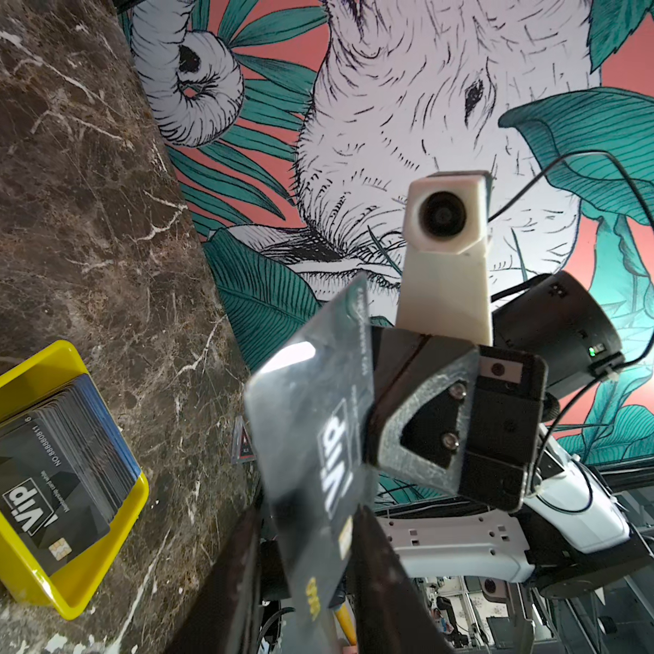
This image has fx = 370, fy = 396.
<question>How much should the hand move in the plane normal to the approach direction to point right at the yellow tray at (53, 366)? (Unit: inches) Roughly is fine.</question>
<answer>Left by 7 inches, then down by 2 inches</answer>
